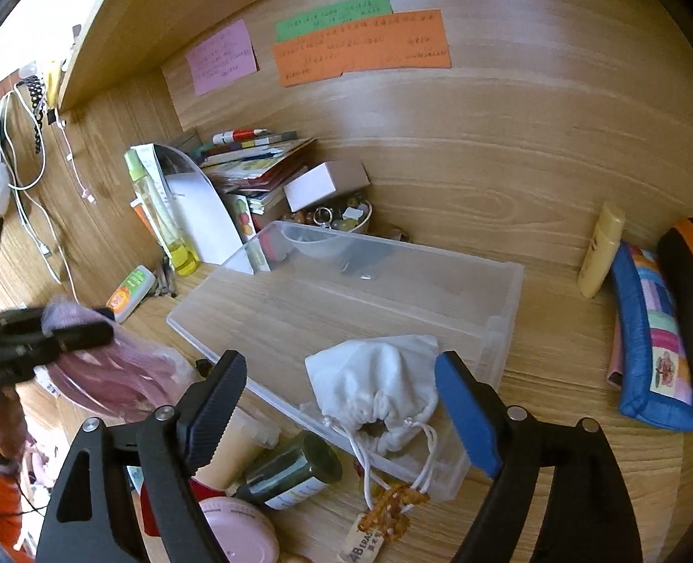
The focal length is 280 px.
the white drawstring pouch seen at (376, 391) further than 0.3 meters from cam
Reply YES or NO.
NO

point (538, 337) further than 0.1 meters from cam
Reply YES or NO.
YES

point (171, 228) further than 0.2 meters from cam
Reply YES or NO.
YES

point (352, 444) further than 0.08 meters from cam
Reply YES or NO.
YES

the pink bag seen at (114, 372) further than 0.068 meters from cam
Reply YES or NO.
YES

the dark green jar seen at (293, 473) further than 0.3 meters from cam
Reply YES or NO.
NO

